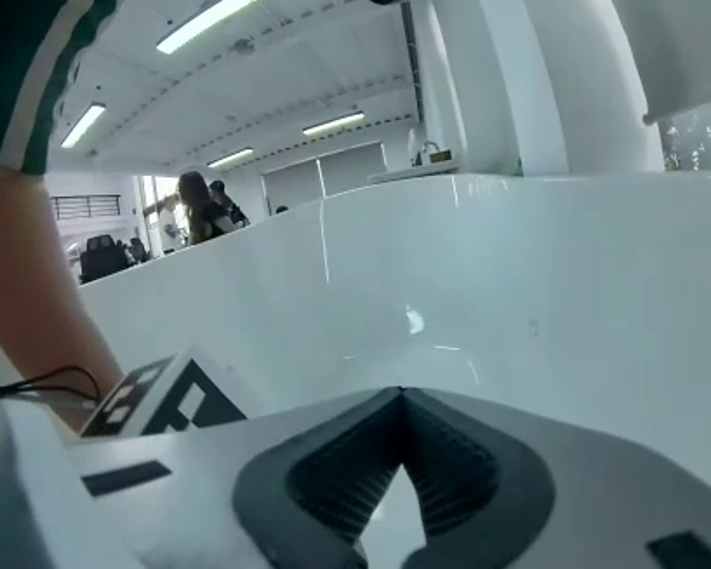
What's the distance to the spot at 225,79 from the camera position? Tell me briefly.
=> About 104.3 in from the camera.
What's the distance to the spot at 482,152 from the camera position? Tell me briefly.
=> About 51.8 in from the camera.
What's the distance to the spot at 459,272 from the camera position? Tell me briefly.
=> About 25.9 in from the camera.
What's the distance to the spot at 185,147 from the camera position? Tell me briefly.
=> About 167.0 in from the camera.
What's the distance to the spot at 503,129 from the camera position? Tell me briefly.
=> About 35.6 in from the camera.
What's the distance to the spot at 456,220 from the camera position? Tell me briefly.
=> About 25.9 in from the camera.
